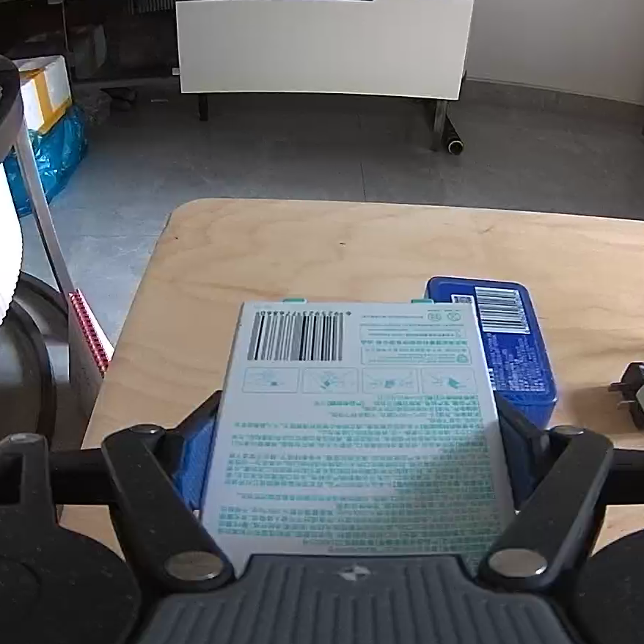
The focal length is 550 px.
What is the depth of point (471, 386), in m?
0.125
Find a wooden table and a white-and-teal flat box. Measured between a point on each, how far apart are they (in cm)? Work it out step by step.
Wooden table: pixel (288, 246), depth ~ 36.0 cm
White-and-teal flat box: pixel (361, 408), depth ~ 12.0 cm
Offset in the image plane ~ 7.0 cm
Depth offset = 36.0 - 12.0 = 24.0 cm
Distance = sqrt(offset in the image plane**2 + depth offset**2) = sqrt(7.0**2 + 24.0**2) = 25.0 cm
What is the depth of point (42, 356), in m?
0.695
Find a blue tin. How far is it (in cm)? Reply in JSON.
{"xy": [508, 349], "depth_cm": 25.3}
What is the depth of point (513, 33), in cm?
141.0
